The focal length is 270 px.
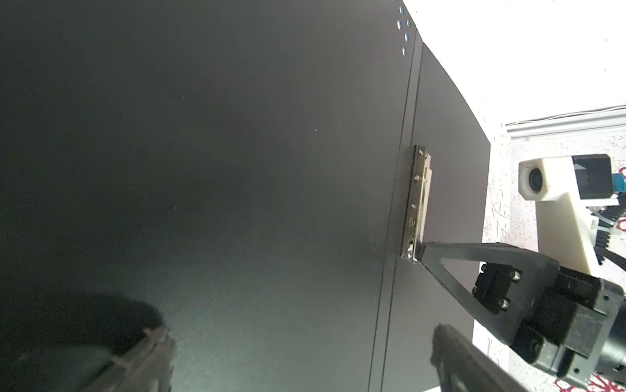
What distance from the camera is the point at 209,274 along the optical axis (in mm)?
109

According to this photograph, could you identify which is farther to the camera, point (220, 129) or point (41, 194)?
point (220, 129)

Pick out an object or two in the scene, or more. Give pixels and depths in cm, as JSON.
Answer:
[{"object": "clip", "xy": [416, 197], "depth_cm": 24.8}]

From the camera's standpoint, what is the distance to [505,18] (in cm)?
44.1

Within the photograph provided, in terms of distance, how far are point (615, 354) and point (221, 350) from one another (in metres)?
0.250

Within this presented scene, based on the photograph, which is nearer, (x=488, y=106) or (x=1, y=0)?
(x=1, y=0)

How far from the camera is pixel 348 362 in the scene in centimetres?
17.7

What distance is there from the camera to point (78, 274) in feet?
0.261

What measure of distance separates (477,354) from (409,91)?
0.720 feet

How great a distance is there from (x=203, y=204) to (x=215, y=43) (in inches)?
2.46

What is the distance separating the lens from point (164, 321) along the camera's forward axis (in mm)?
97

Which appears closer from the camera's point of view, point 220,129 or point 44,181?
point 44,181

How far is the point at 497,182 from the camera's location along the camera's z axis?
1.850 feet

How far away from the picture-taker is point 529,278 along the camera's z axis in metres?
0.197

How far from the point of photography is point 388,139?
0.219m

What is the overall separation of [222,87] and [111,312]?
0.280ft

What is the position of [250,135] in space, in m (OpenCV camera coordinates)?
(-0.029, -0.026, 0.122)

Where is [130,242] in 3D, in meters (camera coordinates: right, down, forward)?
(-0.060, 0.014, 0.089)
